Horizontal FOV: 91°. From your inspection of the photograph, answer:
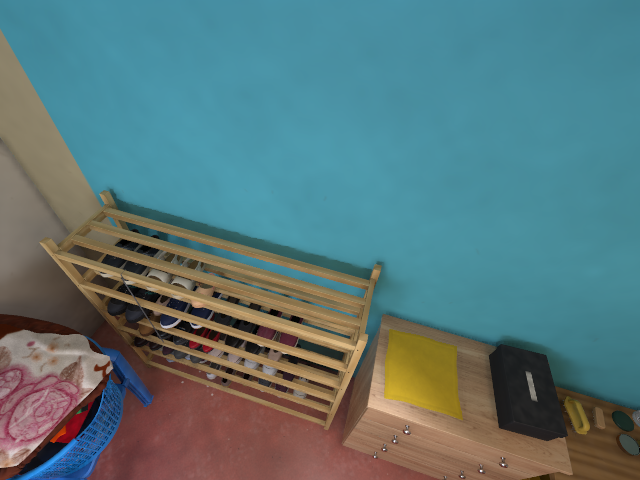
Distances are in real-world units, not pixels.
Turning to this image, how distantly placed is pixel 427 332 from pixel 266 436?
4.158 ft

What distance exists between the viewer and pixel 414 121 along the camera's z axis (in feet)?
2.93

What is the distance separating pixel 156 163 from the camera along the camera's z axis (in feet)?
4.28

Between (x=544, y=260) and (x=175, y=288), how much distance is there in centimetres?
136.2

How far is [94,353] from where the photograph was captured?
129.4 cm

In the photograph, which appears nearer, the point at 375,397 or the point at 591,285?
the point at 591,285

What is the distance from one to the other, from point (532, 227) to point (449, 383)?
76.8 cm

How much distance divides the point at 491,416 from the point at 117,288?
6.261ft

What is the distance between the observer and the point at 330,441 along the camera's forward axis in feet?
6.62

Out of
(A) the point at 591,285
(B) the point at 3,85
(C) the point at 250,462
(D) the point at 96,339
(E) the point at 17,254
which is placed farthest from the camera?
(D) the point at 96,339

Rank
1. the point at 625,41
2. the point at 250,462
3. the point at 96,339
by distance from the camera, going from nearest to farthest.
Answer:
1. the point at 625,41
2. the point at 250,462
3. the point at 96,339

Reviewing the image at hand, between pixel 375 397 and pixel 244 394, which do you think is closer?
pixel 375 397

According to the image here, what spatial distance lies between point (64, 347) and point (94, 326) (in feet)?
4.19

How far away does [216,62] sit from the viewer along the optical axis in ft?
3.06

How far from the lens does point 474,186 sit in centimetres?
98.1

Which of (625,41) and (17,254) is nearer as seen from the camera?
(625,41)

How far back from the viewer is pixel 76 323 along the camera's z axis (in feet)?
7.15

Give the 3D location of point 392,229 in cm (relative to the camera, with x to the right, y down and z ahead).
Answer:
(27.6, -4.0, 119.8)

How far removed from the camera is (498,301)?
131.4 centimetres

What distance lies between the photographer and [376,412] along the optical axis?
1.35m

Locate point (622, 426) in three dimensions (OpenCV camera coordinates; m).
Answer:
(1.443, 0.890, 1.503)

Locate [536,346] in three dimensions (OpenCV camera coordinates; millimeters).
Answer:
(999, 491, 1454)

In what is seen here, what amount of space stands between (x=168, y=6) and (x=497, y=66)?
2.862 feet
